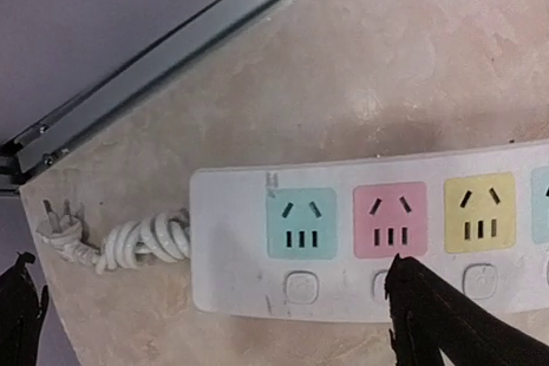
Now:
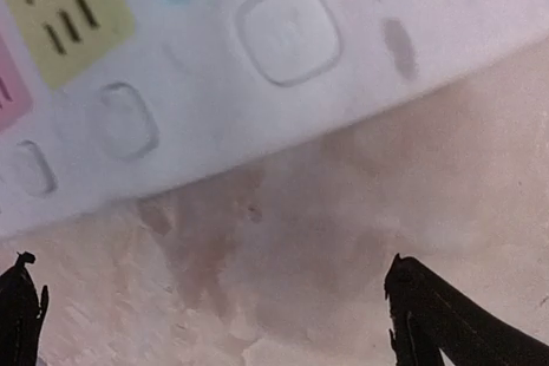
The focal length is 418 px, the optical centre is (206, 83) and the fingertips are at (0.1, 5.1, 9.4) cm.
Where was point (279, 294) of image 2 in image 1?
out of view
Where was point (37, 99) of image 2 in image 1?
[429, 252]
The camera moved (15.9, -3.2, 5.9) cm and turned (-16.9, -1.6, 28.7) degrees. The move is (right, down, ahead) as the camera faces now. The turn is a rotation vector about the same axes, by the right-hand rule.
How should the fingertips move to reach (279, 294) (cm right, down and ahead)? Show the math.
Same point in image 1: out of view, so can't triangulate
Depth by eye ≈ 12.3 cm
Right of the camera ≈ 2.4 cm
Down from the camera ≈ 6.9 cm
Offset = (right, down, depth) − fingertips = (2.4, 6.9, 12.3) − (0.1, 5.1, 9.4) = (2.3, 1.8, 2.9) cm
Is that point where the fingertips would close? no
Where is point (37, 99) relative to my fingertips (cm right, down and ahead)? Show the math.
Same point in image 1: (429, 252)
Lens distortion: too large to triangulate
Depth by eye ≈ 10.1 cm
Right of the camera ≈ -4.3 cm
Down from the camera ≈ 0.4 cm
Offset = (right, down, depth) − fingertips = (-4.3, 0.4, 10.1) − (0.1, 5.1, 9.4) = (-4.4, -4.7, 0.7) cm
Is that point where the fingertips would close? no
